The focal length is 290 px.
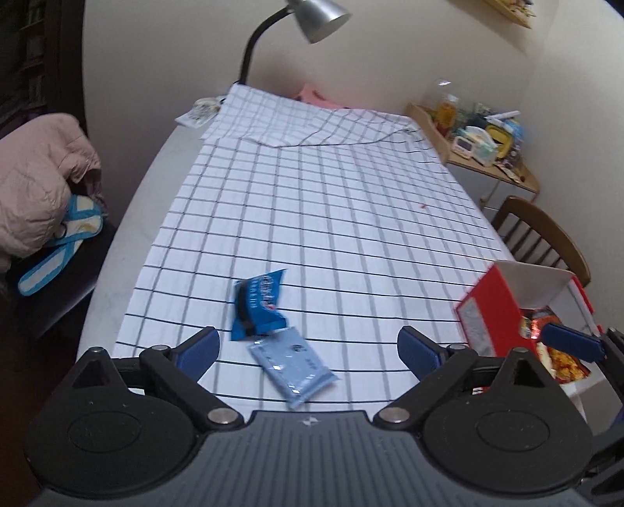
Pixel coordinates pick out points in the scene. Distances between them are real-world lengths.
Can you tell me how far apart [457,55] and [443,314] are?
1.061 m

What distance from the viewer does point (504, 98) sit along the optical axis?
3.161 ft

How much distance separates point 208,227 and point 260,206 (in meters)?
0.101

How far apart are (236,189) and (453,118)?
2.667 feet

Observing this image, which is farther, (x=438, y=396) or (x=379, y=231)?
(x=379, y=231)

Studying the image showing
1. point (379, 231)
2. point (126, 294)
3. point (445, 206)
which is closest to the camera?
point (126, 294)

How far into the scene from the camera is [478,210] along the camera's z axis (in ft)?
2.222

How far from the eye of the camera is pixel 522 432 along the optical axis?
0.041m

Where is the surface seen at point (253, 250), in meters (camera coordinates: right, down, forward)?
(-0.079, -0.013, 0.408)

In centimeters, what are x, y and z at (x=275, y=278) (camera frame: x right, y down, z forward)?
(-3.9, 2.1, 33.9)

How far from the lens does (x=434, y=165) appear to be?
776 millimetres

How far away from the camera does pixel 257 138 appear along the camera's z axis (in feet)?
2.084

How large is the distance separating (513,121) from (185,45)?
4.528 feet

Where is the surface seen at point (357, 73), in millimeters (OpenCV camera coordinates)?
(172, -674, 889)

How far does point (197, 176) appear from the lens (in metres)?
0.501

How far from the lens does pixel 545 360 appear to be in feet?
0.976

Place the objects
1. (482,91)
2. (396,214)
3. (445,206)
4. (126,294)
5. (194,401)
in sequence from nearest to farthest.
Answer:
1. (194,401)
2. (126,294)
3. (396,214)
4. (445,206)
5. (482,91)

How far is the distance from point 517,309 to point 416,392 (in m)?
0.322

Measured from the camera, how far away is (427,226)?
0.558m

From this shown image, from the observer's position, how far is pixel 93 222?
71.7cm

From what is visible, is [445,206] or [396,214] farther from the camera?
[445,206]

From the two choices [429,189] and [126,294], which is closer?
[126,294]

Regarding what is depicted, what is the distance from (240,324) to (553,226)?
3.463 ft
